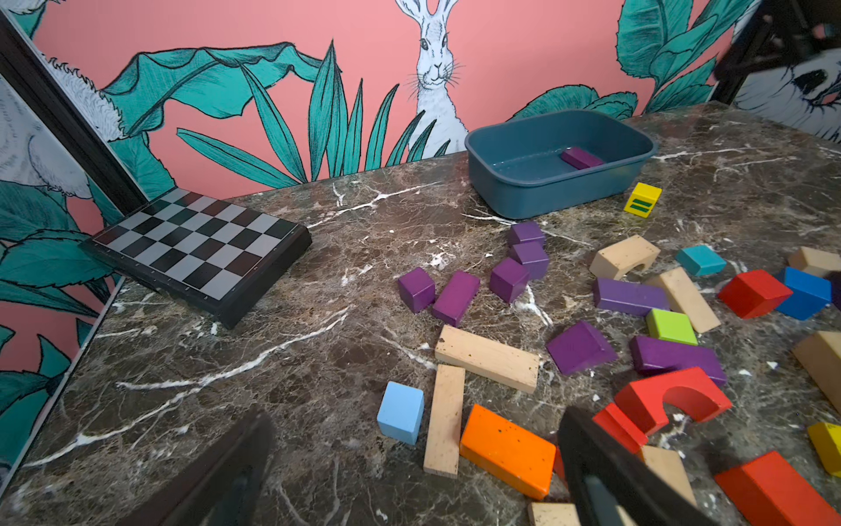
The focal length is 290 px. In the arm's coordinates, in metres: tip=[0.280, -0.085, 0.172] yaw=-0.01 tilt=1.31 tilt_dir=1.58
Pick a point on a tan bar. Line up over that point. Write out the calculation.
Tan bar: at (445, 419)
Going straight down, the gripper lands at: (429, 518)
Error right in the image ≈ 0.016 m
Error up in the image ≈ 0.054 m
Image right, in the arm's axes = (cos(yaw), sin(yaw)) = (cos(-0.01), sin(-0.01)) = (1.000, -0.010)
Image up, in the arm's axes = (-sin(yaw), cos(yaw)) = (0.010, 1.000)
Move = error right * image right + error up * image up = 0.016 * (1.000, -0.010) + 0.054 * (0.010, 1.000) = (0.017, 0.054) m
New position = tip + move = (0.280, -0.085) + (0.017, 0.054) = (0.297, -0.031) m
Distance to move = sqrt(0.017^2 + 0.054^2) = 0.057 m
Lined up already (within 0.02 m)? 0.057 >= 0.02, so no
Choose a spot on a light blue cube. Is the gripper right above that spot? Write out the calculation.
Light blue cube: at (399, 413)
Going straight down, the gripper lands at: (429, 518)
Error right in the image ≈ -0.019 m
Error up in the image ≈ 0.053 m
Image right, in the arm's axes = (cos(yaw), sin(yaw)) = (cos(-0.01), sin(-0.01)) = (1.000, -0.010)
Image up, in the arm's axes = (-sin(yaw), cos(yaw)) = (0.010, 1.000)
Move = error right * image right + error up * image up = -0.019 * (1.000, -0.010) + 0.053 * (0.010, 1.000) = (-0.018, 0.053) m
New position = tip + move = (0.280, -0.085) + (-0.018, 0.053) = (0.262, -0.032) m
Distance to move = sqrt((-0.018)^2 + 0.053^2) = 0.056 m
Lined up (within 0.02 m)? 0.056 >= 0.02, so no
